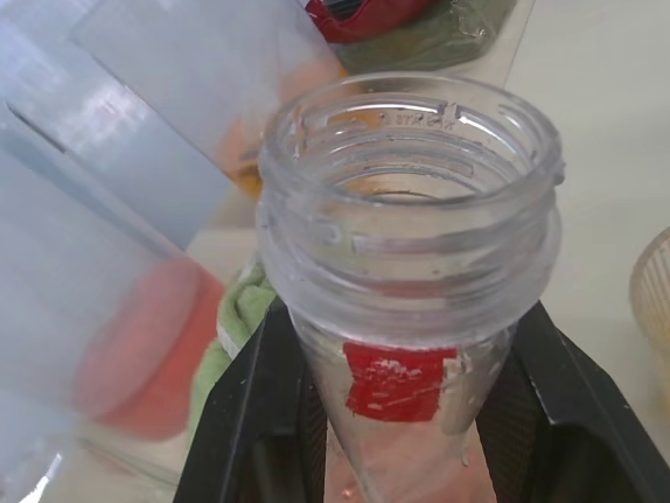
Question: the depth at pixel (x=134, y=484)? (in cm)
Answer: 31.0

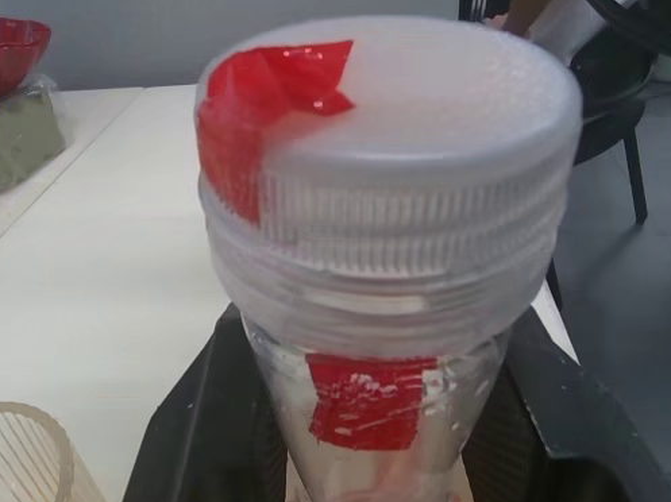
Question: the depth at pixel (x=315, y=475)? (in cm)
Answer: 6.8

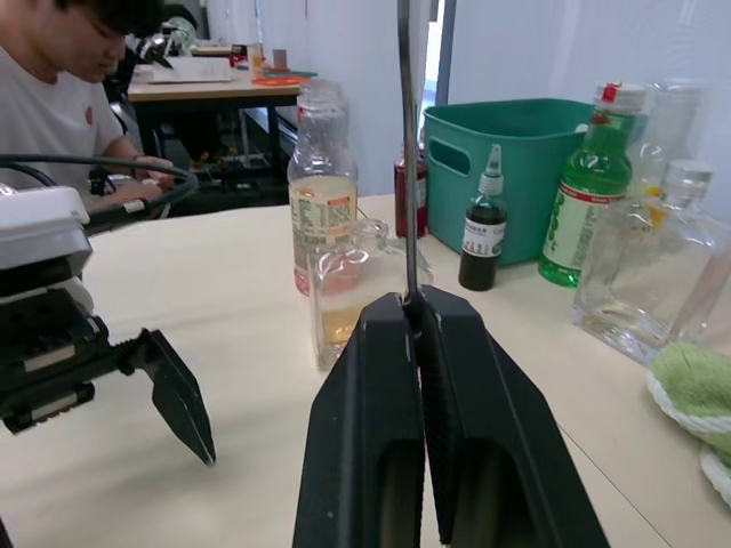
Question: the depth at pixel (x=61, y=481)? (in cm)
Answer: 25.7

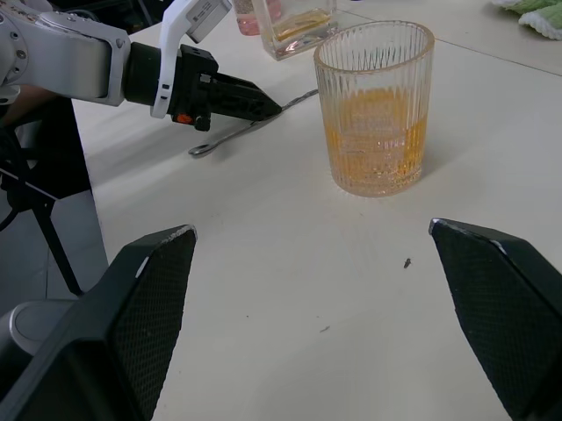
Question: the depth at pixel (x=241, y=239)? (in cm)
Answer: 23.3

